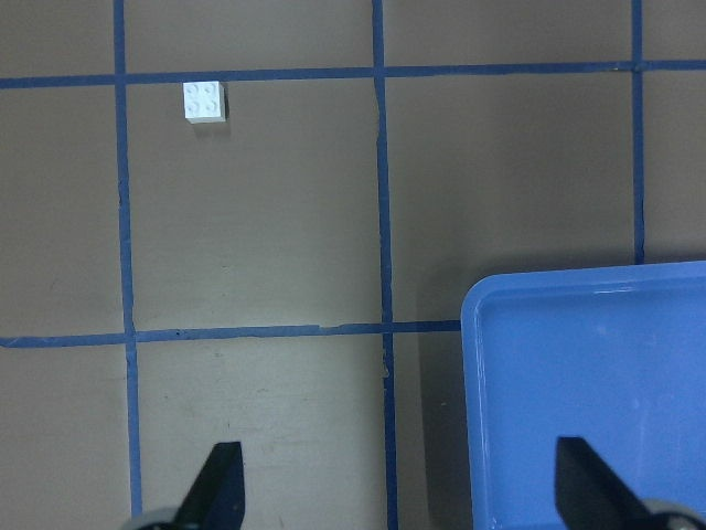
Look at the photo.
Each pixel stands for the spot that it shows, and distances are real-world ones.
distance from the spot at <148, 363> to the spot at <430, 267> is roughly 11.2 in
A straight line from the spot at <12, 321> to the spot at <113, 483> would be 7.1 in long.
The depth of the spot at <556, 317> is 19.1 in.
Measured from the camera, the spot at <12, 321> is 19.0 in away.
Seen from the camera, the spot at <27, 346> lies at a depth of 19.0 in.
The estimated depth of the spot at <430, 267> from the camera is 19.1 in.
